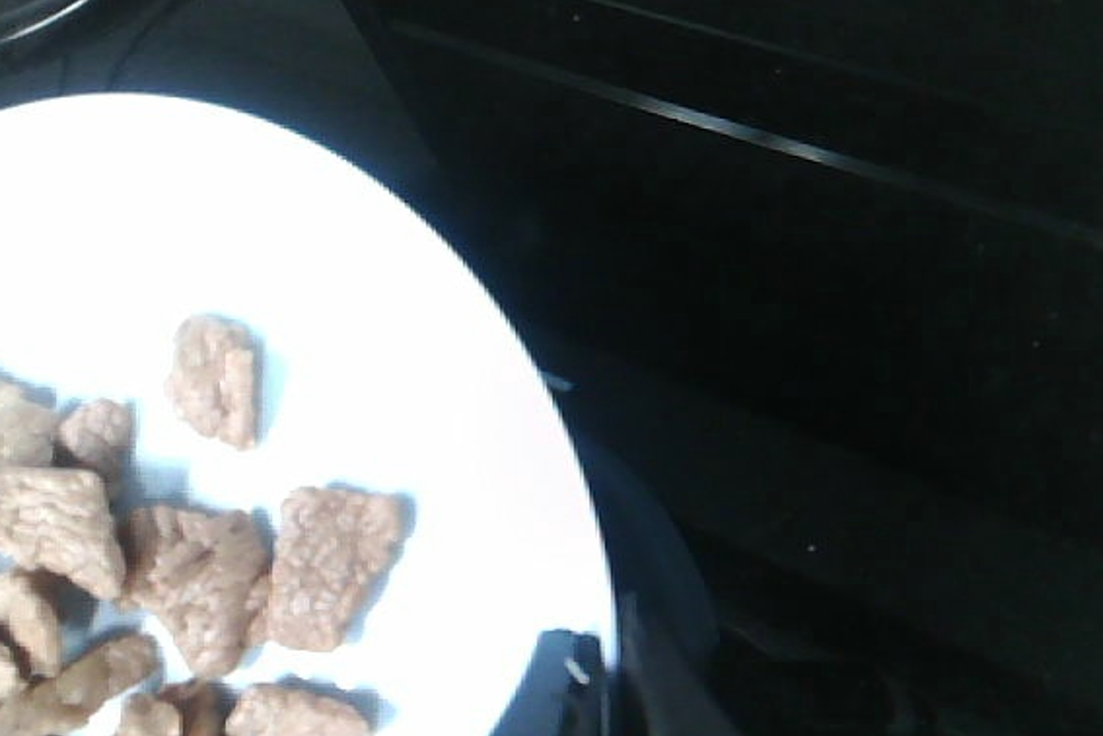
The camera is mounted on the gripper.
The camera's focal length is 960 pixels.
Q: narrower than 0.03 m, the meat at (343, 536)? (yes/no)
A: yes
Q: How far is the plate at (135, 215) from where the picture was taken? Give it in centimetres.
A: ~15.8 cm
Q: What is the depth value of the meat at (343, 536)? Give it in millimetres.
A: ~159 mm
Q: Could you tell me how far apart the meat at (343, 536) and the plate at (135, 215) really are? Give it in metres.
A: ~0.062 m
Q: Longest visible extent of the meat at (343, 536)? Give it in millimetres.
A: ~26 mm
